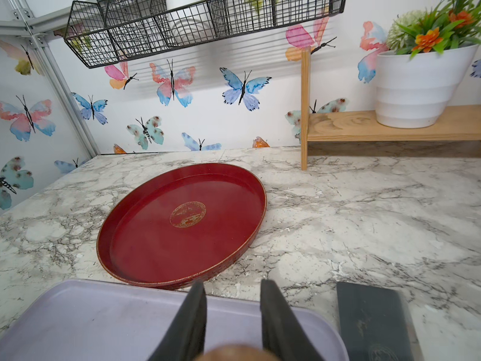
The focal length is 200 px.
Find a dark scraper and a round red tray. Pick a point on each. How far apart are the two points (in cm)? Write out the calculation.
Dark scraper: at (373, 322), depth: about 19.7 cm
Round red tray: at (186, 218), depth: about 37.9 cm
Difference across the image: about 23.0 cm
Depth difference = 37.9 - 19.7 = 18.2 cm
Distance = sqrt(difference across the image^2 + depth difference^2) = sqrt(23.0^2 + 18.2^2) = 29.3 cm
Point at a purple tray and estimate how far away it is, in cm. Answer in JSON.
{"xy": [100, 322], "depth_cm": 24.6}
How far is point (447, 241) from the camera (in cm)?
26.2
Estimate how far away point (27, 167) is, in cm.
62.1
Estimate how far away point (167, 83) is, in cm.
61.2
